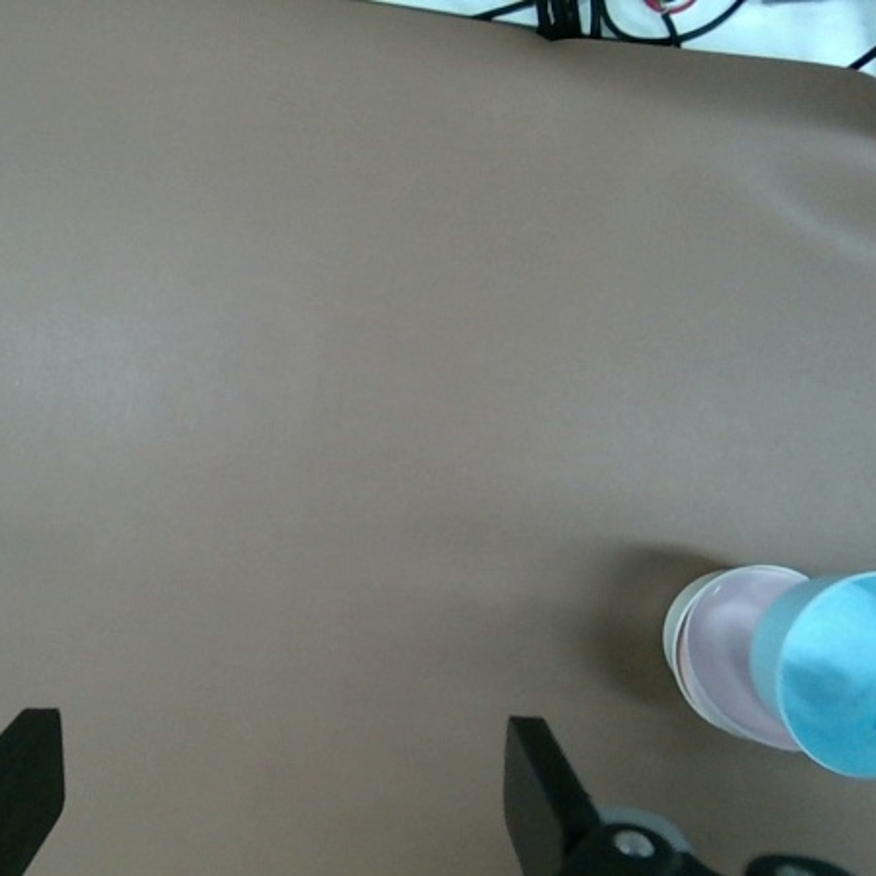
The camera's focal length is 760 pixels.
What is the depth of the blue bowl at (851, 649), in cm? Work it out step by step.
True span ≈ 10.6 cm
Edge pixels: (848, 575), (848, 774)
Span in the image = 774 - 575 = 199 px
Depth = focal length · true span / span in the image = 760 · 10.6 / 199 = 40.5 cm
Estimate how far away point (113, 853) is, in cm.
57.0
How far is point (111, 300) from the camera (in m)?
0.56
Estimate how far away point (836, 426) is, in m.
0.55
